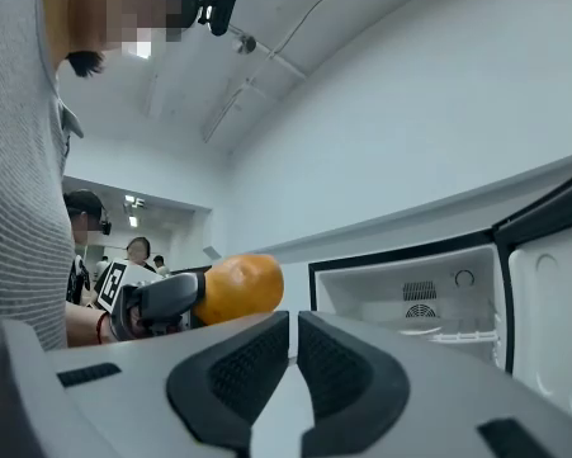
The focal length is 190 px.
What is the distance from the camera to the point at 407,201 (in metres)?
0.86

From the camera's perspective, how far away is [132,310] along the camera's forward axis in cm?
16.5

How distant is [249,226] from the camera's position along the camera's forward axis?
206.9 centimetres

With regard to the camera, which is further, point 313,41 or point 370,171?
point 313,41

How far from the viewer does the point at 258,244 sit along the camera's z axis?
1.89 metres

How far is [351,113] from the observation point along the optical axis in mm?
1174

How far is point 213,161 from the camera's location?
2.70 metres

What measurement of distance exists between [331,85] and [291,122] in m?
0.53

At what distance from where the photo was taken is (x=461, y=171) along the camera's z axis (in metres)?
0.66

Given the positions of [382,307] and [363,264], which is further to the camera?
[382,307]

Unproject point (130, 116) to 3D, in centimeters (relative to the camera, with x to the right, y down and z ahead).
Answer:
(-218.2, -154.2, 197.3)

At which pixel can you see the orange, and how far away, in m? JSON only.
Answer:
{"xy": [236, 288], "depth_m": 0.154}

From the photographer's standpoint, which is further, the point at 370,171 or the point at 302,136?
the point at 302,136

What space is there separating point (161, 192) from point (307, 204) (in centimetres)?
191.7

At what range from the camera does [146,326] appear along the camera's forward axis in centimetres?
16.5

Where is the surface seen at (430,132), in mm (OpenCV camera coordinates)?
(743, -487, 774)

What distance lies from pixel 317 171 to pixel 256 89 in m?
1.23

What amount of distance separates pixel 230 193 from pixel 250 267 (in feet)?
8.58
